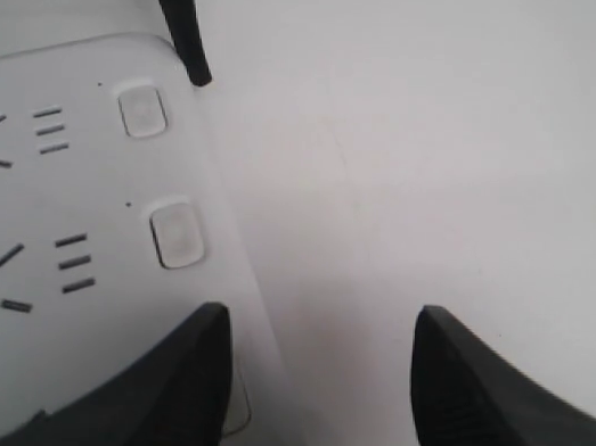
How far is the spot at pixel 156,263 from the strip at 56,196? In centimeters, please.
3.3 cm
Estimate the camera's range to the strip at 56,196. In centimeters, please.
14.8 cm
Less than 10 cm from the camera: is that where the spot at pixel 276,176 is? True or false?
false
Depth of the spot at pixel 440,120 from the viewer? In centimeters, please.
19.8 cm
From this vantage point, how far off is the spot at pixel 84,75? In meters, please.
0.165 m
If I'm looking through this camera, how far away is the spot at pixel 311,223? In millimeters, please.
179 mm
